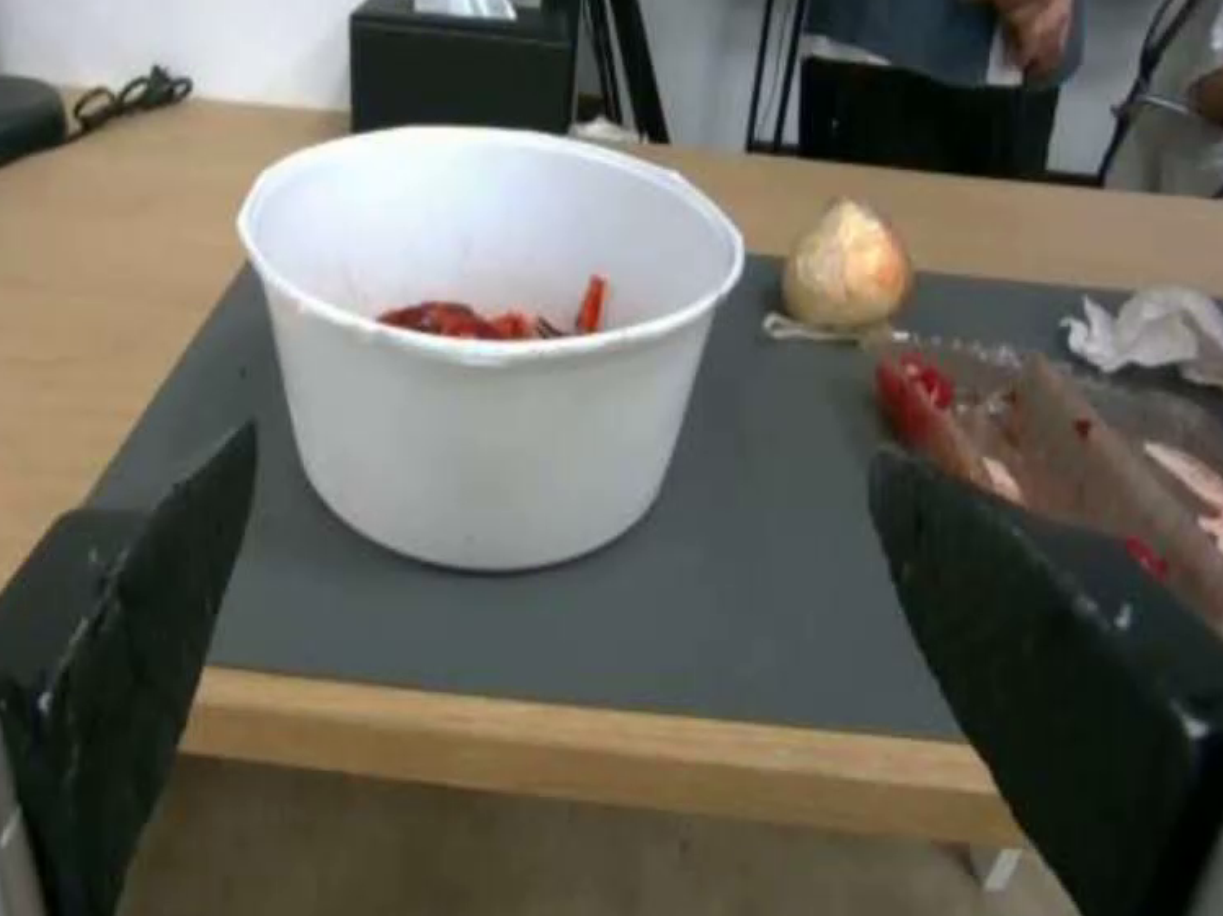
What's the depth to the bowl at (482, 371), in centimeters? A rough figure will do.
28 centimeters
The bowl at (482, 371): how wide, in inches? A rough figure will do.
7 inches
